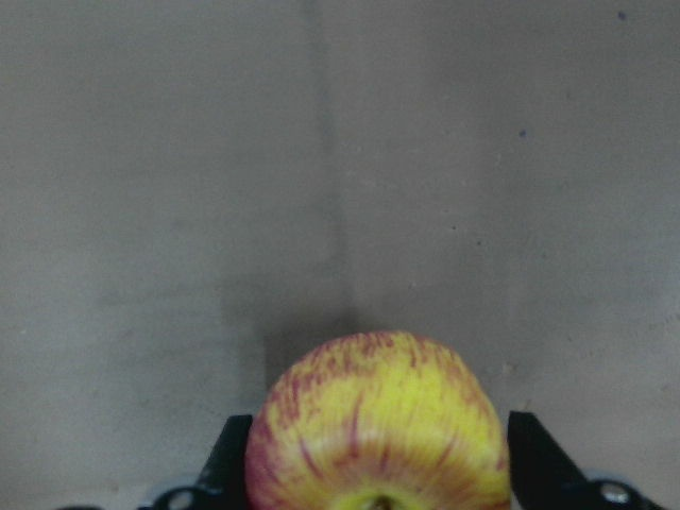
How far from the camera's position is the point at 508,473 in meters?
0.107

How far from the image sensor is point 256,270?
0.522 feet

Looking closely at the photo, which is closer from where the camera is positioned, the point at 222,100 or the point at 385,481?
the point at 385,481

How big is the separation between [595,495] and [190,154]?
13.9 cm

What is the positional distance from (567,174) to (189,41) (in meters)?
0.126

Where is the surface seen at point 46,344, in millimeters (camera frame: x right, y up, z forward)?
(-96, -29, 160)

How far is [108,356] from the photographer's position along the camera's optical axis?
16.1 centimetres

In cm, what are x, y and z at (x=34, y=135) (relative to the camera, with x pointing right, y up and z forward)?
(-9.5, 3.7, 15.1)

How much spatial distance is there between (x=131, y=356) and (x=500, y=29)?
157mm

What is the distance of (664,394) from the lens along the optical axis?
0.170m

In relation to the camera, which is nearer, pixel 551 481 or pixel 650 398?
pixel 551 481

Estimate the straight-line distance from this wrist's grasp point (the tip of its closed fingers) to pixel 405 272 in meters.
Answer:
0.053

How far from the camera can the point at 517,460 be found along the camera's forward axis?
13.8cm

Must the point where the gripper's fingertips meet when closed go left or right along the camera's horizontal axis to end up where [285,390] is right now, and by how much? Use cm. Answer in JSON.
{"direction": "left", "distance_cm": 2.6}

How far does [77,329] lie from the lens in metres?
0.159

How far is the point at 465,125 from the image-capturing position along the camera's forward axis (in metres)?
0.156

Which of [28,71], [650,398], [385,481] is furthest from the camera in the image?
[650,398]

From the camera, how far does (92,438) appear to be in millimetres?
164

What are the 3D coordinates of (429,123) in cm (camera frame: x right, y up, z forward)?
(2.8, 4.2, 15.6)

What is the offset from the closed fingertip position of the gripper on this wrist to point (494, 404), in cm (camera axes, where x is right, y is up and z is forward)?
(4.0, 0.7, 0.8)

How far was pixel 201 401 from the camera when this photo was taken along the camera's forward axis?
0.537ft

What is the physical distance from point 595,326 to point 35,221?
18.6cm

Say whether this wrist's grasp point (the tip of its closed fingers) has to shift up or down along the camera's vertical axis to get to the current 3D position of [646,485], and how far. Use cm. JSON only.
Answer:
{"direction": "down", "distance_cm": 2.3}

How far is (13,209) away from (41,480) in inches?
3.58

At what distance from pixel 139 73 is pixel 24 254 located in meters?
0.068

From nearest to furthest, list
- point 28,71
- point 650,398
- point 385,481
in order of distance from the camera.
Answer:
point 385,481 < point 28,71 < point 650,398
